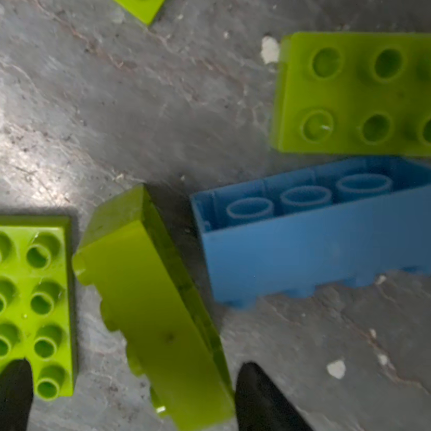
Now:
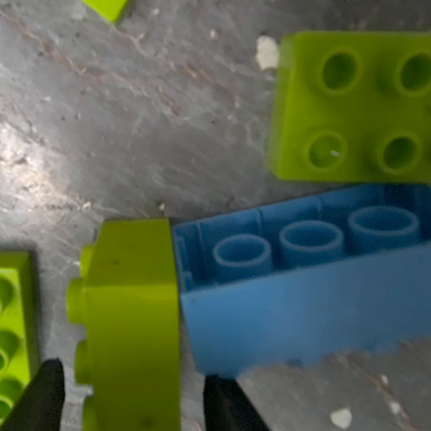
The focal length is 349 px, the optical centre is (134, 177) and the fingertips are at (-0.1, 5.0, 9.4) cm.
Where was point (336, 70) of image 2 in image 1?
[324, 62]
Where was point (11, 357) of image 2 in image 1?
[56, 302]
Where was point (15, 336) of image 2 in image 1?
[58, 286]
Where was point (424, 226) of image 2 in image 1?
[396, 184]
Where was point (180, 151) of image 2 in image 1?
[198, 131]
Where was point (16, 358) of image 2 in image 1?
[60, 304]
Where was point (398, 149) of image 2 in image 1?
[376, 125]
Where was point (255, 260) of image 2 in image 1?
[260, 212]
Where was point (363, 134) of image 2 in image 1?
[346, 112]
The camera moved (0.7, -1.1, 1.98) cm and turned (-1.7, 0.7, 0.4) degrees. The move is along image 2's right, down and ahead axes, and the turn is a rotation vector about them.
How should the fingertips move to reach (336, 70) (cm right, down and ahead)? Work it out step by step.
Match in image 1: (324, 62)
Lens distortion: small, but non-square pixels can throw off triangulation
Estimated depth ≈ 7.5 cm
Right of the camera = (x - centre x) * depth / focal length = (336 - 134) * 7.5 / 349 = 4.3 cm
Down from the camera = (y - centre y) * depth / focal length = (70 - 177) * 7.5 / 349 = -2.3 cm
Offset = (right, down, depth) - fingertips = (4.3, -2.3, 7.5) - (-0.1, 5.0, 9.4) = (4.4, -7.3, -1.9) cm
Between the fingers? no
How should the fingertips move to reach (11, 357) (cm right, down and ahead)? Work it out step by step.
Match in image 1: (56, 302)
Lens distortion: small
Without the rotation = (56, 302) rotated by (1.7, -0.7, -0.4) degrees = (53, 291)
Shift in y = 291 - 357 = -66 px
Pixels from centre = 291 - 177 = 114 px
Depth = (focal length * move down - pixels from centre * move ahead) / shift = (349 * (-1.1) - 114 * 1.98) / (-66) = (-383.9 - 225.72) / (-66) = -609.62 / (-66) = 9.2 cm
Right of the camera ≈ -3.3 cm
Down from the camera ≈ 4.5 cm
Offset = (right, down, depth) - fingertips = (-3.3, 4.5, 9.2) - (-0.1, 5.0, 9.4) = (-3.2, -0.5, -0.2) cm
Between the fingers? maybe
